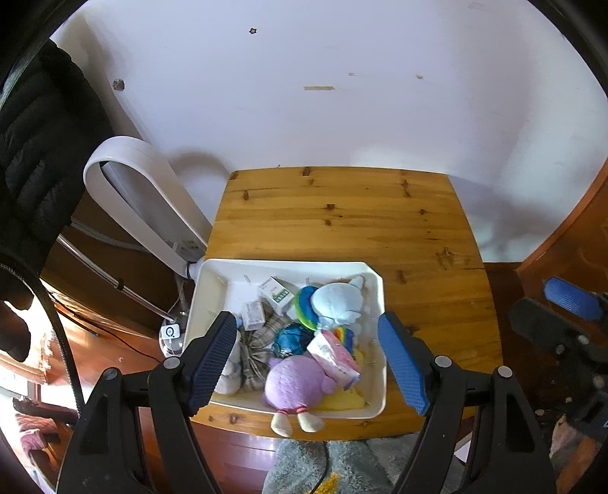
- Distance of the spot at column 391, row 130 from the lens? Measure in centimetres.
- 48.9 cm
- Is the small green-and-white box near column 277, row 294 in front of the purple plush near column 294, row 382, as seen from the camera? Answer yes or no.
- No
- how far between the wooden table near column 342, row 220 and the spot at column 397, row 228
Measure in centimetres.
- 12.2 cm
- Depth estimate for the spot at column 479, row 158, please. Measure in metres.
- 0.500 m
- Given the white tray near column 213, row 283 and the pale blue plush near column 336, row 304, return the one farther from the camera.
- The white tray
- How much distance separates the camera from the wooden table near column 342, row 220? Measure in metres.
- 0.492 m
